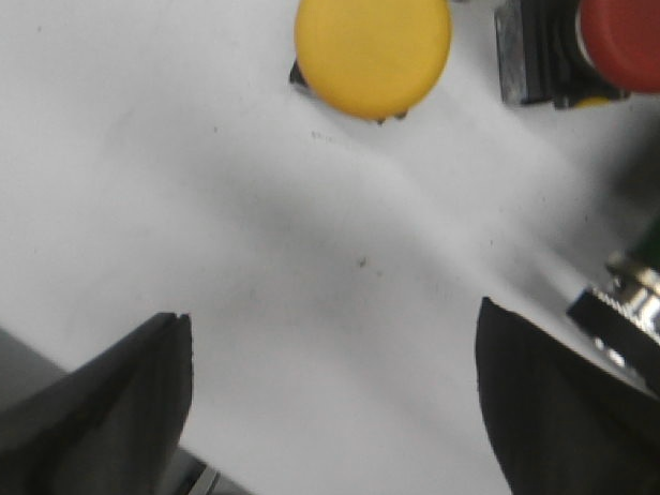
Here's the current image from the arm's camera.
Ranking the spot at pixel (541, 163) and the spot at pixel (59, 459) by depth, the farther comes out as the spot at pixel (541, 163).
The depth of the spot at pixel (325, 195) is 20.8 cm.
Looking through the camera, the spot at pixel (556, 433) is about 8.7 cm away.
The spot at pixel (626, 215) appears at a camera distance of 21.2 cm.
The estimated distance from the spot at pixel (306, 319) to the spot at pixel (325, 195) is 5.2 cm.
Measured from the camera, the spot at pixel (306, 319) is 21.7 cm away.
The segment joining the spot at pixel (541, 163) and the spot at pixel (416, 129) has a length of 5.2 cm.
The image puts the spot at pixel (416, 129) at a depth of 20.4 cm.
